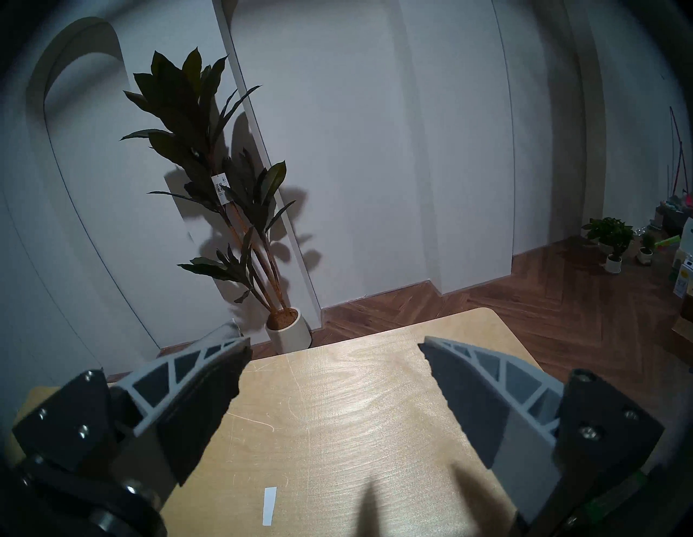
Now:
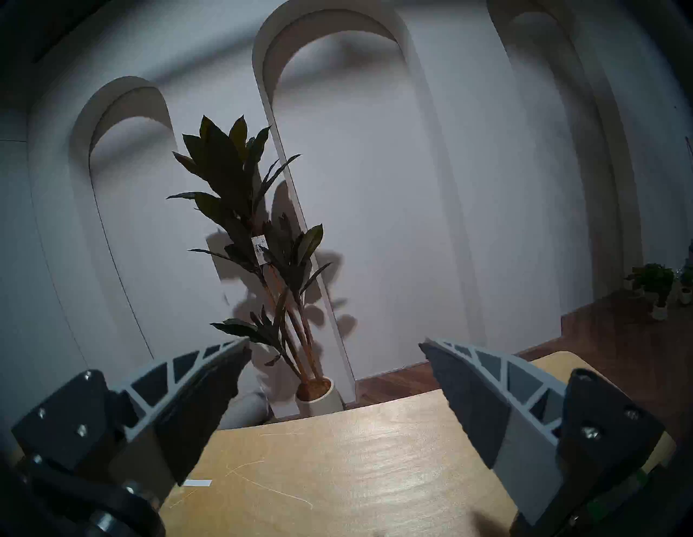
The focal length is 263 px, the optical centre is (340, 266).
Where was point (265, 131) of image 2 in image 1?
[222, 61]
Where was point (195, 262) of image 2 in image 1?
[155, 204]
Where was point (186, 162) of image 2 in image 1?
[138, 100]
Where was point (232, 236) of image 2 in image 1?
[190, 175]
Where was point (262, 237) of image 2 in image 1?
[223, 176]
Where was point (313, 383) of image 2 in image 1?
[281, 313]
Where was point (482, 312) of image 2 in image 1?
[439, 249]
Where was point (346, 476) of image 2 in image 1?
[300, 404]
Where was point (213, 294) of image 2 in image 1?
[177, 234]
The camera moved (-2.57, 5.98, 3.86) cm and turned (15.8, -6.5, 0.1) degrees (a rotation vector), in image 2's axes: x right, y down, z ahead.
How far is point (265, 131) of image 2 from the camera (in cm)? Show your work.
Match in image 1: (222, 61)
Lens distortion: too large to triangulate
Depth: about 101.8 cm
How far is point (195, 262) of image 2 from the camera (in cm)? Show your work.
Match in image 1: (155, 204)
Lens distortion: too large to triangulate
Depth: about 152.8 cm
